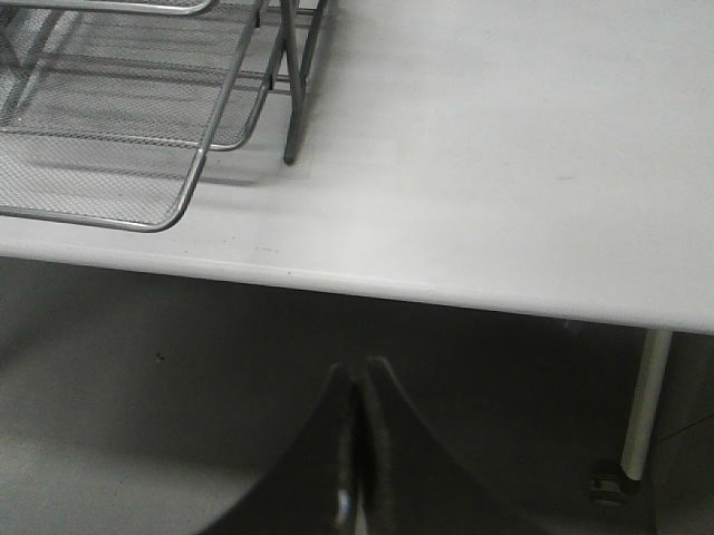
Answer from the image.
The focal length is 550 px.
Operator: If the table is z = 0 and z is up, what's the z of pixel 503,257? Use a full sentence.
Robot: Relative to the table, the height of pixel 503,257 is 0.0 in.
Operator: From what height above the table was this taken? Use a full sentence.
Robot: The lens's height over the table is 15.4 in.
